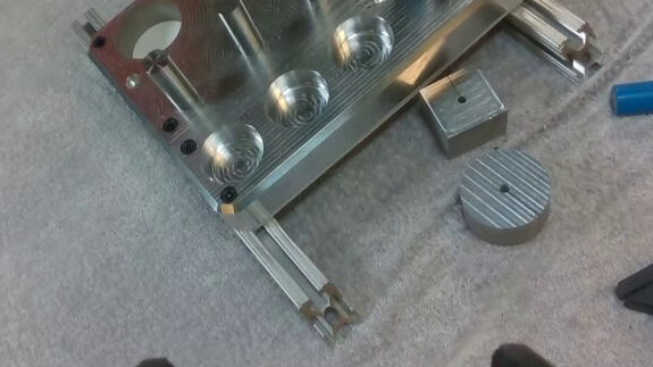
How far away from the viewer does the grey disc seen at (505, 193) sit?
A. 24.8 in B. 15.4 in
B.
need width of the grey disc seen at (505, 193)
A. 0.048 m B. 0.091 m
A.
